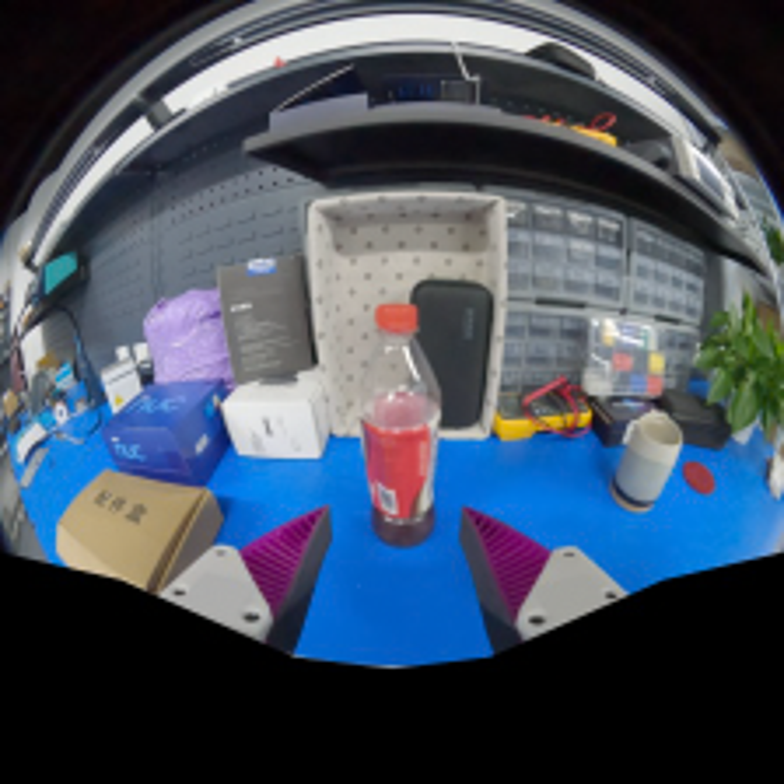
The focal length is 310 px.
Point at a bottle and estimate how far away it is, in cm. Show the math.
Position in the image: (400, 404)
Edge pixels: (362, 425), (439, 425)
Apparent size = 439 - 362 = 77 px
True size ≈ 6.1 cm
Depth = focal length × true size / apparent size = 310 × 6.1 / 77 = 24.6 cm
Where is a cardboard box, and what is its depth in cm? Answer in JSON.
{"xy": [166, 530], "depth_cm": 22.5}
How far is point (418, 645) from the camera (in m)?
0.187
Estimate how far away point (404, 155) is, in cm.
39.6
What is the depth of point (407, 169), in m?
0.481
